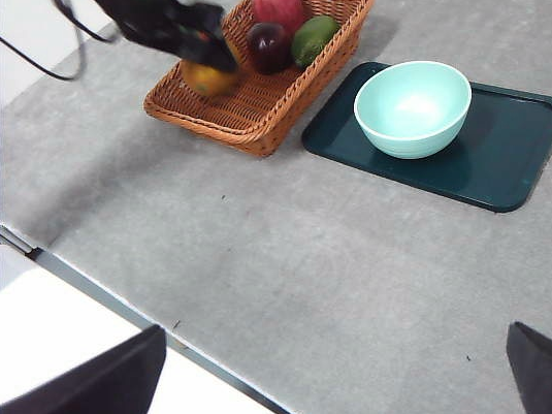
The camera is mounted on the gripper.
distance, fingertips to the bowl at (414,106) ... 446 mm
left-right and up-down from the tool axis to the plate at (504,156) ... right: 175 mm; down: 35 mm
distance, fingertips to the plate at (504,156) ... 416 mm
